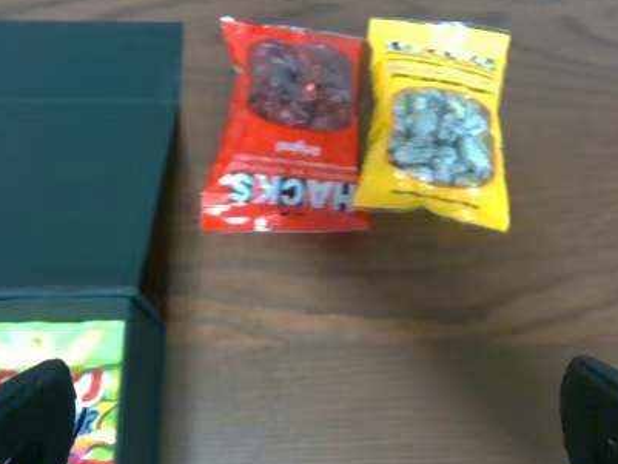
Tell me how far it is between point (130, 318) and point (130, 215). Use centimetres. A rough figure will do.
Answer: 6 centimetres
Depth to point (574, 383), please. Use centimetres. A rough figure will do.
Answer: 9 centimetres
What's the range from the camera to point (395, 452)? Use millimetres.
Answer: 313 millimetres
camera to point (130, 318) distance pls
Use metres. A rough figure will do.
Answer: 0.25 metres
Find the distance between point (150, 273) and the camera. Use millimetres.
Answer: 337 millimetres
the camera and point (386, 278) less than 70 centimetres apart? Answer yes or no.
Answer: Yes
